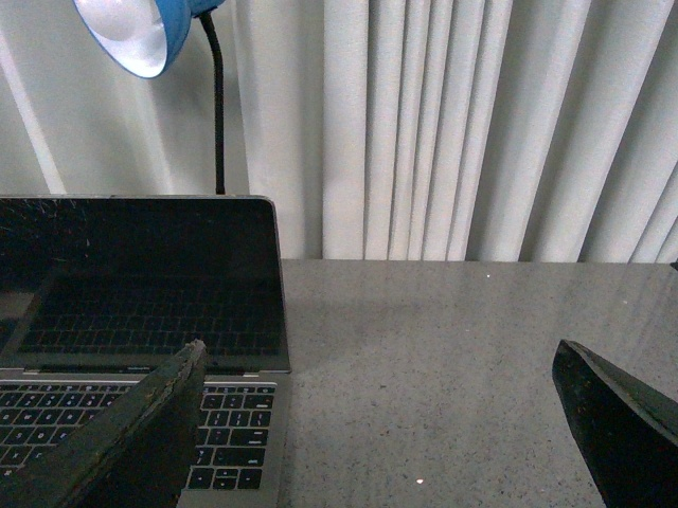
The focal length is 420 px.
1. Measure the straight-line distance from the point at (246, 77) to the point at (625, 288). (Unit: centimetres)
About 57.4 cm, straight-line.
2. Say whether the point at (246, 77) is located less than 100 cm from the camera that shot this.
Yes
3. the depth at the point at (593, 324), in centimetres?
Its depth is about 51.2 cm.
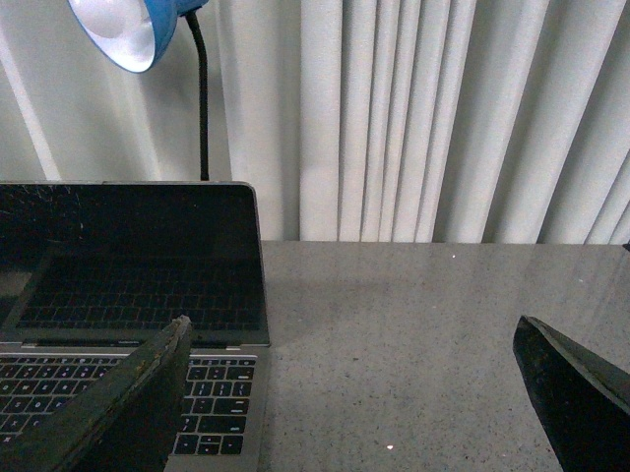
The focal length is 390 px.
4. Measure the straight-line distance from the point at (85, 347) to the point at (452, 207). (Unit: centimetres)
About 54.7 cm, straight-line.
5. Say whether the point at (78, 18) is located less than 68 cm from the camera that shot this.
Yes
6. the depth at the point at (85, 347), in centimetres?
Its depth is about 43.3 cm.
